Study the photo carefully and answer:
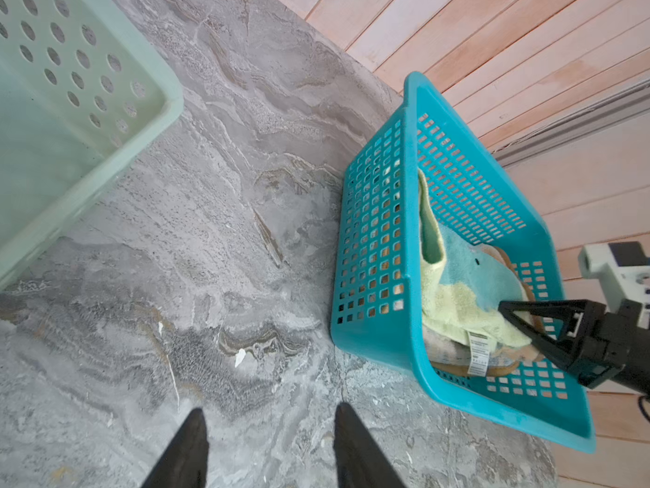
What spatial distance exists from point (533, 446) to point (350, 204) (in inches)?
19.71

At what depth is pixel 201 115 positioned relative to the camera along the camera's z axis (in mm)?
246

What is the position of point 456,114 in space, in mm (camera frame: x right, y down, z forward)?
(129, -124, 349)

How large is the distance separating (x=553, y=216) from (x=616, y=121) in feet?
0.57

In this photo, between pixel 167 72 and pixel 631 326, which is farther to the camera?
pixel 631 326

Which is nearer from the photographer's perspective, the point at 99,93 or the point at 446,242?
the point at 99,93

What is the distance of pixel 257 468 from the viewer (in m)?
0.21

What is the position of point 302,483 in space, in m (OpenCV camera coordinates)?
(-0.018, 0.168, 0.236)

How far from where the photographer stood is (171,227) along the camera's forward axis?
0.21m

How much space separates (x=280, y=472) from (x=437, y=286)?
0.23 meters

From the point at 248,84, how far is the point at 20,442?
0.970ft

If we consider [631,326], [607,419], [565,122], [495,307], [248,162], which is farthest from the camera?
[565,122]

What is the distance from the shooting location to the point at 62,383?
0.468 feet

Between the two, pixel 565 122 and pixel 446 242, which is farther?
pixel 565 122

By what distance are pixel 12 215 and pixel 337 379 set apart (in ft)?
0.86

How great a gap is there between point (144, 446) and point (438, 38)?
0.55 meters

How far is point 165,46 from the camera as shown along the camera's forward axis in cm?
23.7

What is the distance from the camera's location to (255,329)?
0.24 m

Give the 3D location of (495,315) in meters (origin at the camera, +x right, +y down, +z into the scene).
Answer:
(0.192, 0.078, 0.405)

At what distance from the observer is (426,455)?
35.2cm

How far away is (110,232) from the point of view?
17.6 centimetres

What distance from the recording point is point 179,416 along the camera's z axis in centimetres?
18.2

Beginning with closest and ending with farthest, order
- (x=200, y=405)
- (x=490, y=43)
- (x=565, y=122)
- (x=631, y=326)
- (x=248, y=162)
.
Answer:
(x=200, y=405) → (x=248, y=162) → (x=631, y=326) → (x=490, y=43) → (x=565, y=122)
